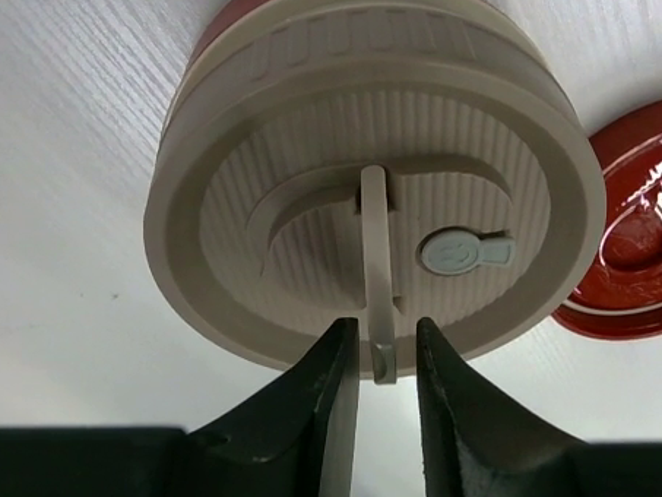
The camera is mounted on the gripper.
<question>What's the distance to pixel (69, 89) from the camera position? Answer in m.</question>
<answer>About 0.182 m</answer>
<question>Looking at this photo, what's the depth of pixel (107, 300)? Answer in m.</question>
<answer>About 0.239 m</answer>
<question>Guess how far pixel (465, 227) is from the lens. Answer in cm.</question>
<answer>About 13.7 cm</answer>
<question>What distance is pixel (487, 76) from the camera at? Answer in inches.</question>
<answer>About 4.2 in</answer>
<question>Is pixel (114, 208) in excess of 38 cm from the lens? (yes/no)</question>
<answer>No</answer>
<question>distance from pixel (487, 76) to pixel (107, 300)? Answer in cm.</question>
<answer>About 18.6 cm</answer>
